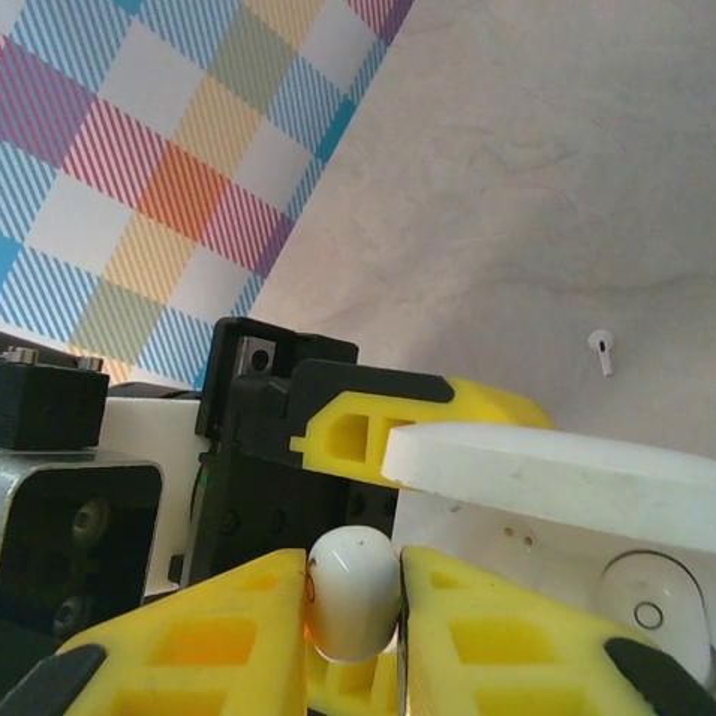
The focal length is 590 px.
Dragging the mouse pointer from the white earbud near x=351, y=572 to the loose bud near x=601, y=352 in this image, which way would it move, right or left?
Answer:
right
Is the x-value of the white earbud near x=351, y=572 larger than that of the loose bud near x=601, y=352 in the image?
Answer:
no
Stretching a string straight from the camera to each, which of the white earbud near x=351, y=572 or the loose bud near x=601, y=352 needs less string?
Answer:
the white earbud
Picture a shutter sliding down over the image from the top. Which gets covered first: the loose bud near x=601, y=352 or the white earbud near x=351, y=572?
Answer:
the loose bud
